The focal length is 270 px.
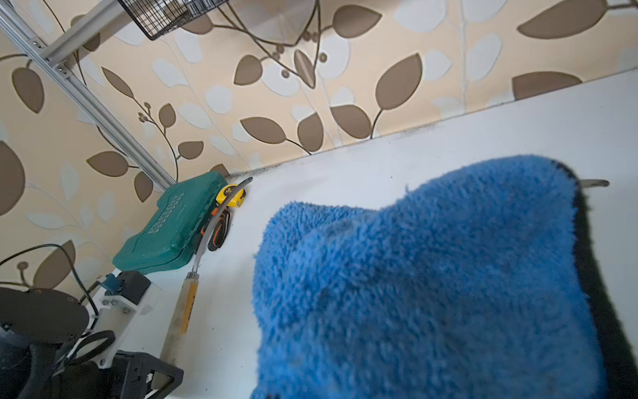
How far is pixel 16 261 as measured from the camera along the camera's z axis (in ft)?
1.96

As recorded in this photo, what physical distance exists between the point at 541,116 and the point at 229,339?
584 millimetres

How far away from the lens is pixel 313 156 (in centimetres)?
64.6

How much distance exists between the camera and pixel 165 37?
0.56m

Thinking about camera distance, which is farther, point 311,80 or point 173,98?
point 173,98

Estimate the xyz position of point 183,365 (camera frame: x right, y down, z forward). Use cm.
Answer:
(-20.1, 22.9, 41.5)

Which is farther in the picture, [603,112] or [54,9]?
[54,9]

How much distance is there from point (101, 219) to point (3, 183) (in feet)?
0.63

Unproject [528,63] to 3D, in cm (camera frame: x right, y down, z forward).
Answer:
(36.1, -21.9, 45.9)

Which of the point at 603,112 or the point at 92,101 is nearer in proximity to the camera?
the point at 603,112

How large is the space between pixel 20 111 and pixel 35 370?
701 mm

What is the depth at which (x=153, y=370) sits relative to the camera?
1.069 ft

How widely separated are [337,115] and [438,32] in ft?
0.77

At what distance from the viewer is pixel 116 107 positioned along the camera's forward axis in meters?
0.73

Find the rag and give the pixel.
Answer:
(432, 290)

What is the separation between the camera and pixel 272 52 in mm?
532

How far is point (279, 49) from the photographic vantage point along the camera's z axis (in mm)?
524

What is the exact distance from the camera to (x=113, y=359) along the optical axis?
0.30 m
